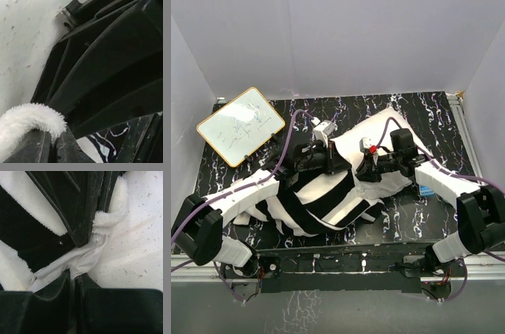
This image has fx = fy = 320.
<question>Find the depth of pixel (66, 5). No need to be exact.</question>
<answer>0.23 metres</answer>
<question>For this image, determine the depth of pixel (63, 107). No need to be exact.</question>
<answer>0.18 metres</answer>
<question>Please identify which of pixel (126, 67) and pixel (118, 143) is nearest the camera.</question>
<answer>pixel (126, 67)</answer>
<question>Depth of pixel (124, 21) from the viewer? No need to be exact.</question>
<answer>0.14 metres</answer>
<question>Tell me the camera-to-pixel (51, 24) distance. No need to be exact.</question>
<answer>0.23 metres</answer>
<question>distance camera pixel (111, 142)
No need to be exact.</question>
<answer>0.45 metres</answer>
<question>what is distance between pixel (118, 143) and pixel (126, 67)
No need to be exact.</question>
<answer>0.31 metres</answer>
